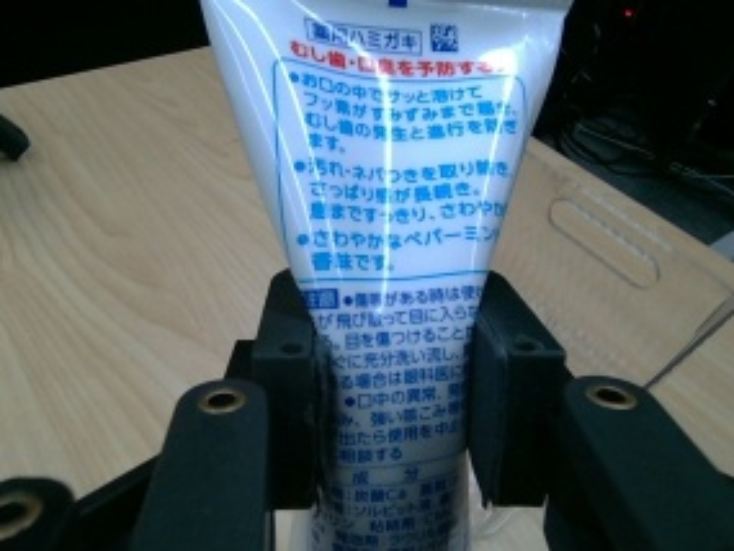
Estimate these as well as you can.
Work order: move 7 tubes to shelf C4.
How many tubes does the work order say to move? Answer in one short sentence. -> The work order says to move 7 tubes.
Which is farther out, the spot at (323, 196) or the spot at (712, 207)? -> spot at (712, 207)
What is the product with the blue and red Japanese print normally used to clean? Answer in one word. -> Teeth
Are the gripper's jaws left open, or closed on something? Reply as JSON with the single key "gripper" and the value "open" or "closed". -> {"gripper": "closed"}
Which has the larger depth value, the spot at (727, 441) or the spot at (302, 99)? -> spot at (727, 441)
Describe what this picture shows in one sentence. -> A black gripper is holding a white tube printed with Japanese text in front of a light wood-patterned surface.
Which is closest to the camera between the spot at (119, 178) and the white toothpaste tube located at (374, 153)? -> white toothpaste tube located at (374, 153)
Estimate how far from the lens the spot at (287, 374) is. I need it in m. Digits only. -> 0.073
